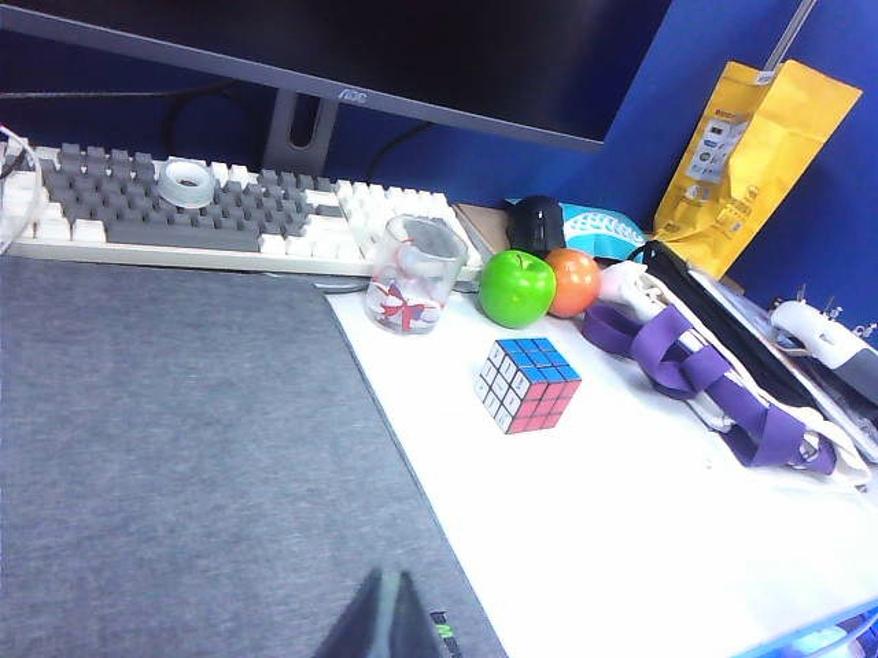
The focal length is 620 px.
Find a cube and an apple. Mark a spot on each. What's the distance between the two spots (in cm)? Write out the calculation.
Cube: at (526, 383), depth: about 48.8 cm
Apple: at (516, 294), depth: about 62.6 cm
Difference in the image plane: about 7.9 cm
Depth difference = 62.6 - 48.8 = 13.8 cm
Straight-line distance = sqrt(difference in the image plane^2 + depth difference^2) = sqrt(7.9^2 + 13.8^2) = 15.9 cm
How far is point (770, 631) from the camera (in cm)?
43.3
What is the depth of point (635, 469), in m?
0.534
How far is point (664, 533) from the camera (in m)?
0.480
